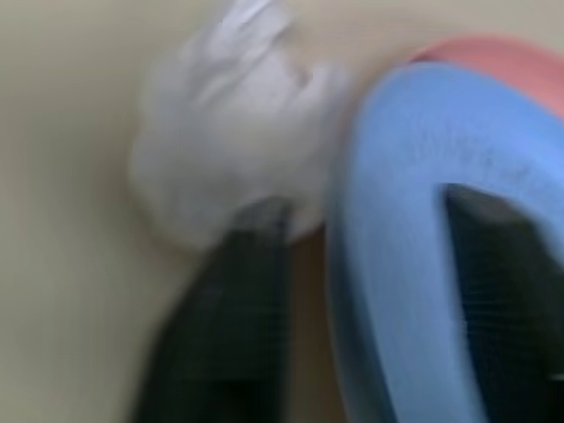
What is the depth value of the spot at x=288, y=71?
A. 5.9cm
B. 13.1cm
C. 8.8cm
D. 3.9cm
B. 13.1cm
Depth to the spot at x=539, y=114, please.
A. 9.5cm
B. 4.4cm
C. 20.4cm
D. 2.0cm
C. 20.4cm
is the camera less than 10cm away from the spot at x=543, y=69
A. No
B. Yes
A. No
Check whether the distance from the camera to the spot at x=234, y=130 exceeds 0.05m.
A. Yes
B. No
A. Yes
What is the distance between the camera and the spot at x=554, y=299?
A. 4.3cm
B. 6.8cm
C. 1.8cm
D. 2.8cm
B. 6.8cm
